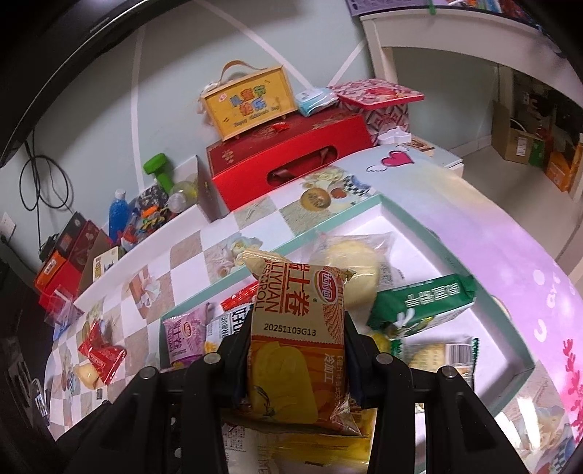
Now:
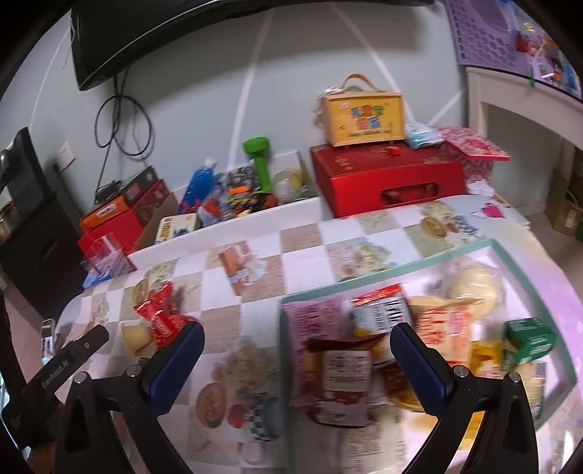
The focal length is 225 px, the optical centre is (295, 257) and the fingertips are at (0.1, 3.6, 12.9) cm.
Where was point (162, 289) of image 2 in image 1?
[92, 328]
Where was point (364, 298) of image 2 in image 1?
[231, 301]
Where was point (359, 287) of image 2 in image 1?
[222, 290]
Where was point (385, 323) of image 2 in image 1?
[228, 332]
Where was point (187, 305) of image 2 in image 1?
[115, 336]
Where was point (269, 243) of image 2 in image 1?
[162, 262]
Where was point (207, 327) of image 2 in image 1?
[129, 352]
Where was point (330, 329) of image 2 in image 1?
[188, 343]
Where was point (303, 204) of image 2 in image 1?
[184, 214]
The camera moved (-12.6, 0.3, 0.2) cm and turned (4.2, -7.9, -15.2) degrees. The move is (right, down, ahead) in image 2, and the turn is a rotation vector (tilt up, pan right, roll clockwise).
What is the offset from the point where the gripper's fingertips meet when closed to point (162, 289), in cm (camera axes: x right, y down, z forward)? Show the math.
In image 1: (92, 328)
Lens distortion: too large to triangulate
Depth by eye: about 26.8 cm
Right of the camera: about -18.2 cm
Down from the camera: about 4.4 cm
Offset = (right, down, depth) - fingertips = (-18.2, 4.4, 26.8) - (0.1, 3.6, 12.9) = (-18.3, 0.8, 13.9) cm
Would the fingertips close on that exact spot? no
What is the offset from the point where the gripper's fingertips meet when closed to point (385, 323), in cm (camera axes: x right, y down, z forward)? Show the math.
In image 1: (228, 332)
Lens distortion: too large to triangulate
Depth by eye: about 17.7 cm
Right of the camera: about 7.8 cm
Down from the camera: about 5.7 cm
Offset = (right, down, depth) - fingertips = (7.8, 5.7, 17.7) - (0.1, 3.6, 12.9) = (7.7, 2.1, 4.8) cm
Would the fingertips close on that exact spot? no
